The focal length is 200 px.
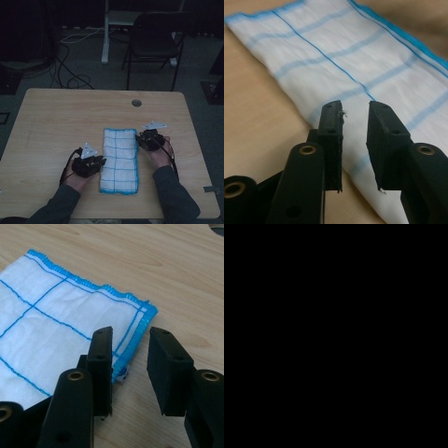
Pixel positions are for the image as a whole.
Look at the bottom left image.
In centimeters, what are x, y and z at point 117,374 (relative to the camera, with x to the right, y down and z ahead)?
(0.3, 2.6, 13.7)

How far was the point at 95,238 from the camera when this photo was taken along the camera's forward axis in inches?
8.58

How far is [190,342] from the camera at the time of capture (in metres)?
0.16

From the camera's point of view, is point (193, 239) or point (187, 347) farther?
point (193, 239)

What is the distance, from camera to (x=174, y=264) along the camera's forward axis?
0.654 feet

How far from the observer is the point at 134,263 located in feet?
0.65

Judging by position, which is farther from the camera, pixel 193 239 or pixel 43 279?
pixel 193 239

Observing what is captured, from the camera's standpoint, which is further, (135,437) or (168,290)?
(168,290)

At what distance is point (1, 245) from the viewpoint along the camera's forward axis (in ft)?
0.69

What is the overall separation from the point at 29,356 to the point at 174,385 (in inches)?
4.35

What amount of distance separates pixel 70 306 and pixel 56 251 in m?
0.08

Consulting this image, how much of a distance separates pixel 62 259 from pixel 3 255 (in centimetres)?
6.1

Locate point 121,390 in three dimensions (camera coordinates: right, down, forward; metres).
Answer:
(0.007, 0.037, 0.138)

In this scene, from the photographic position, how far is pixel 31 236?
218mm

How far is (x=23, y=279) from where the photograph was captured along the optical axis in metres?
0.18

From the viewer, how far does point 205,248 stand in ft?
0.70

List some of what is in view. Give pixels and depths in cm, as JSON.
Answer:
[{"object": "cloth", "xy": [7, 345], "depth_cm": 15.0}]

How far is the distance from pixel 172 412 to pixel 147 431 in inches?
2.06
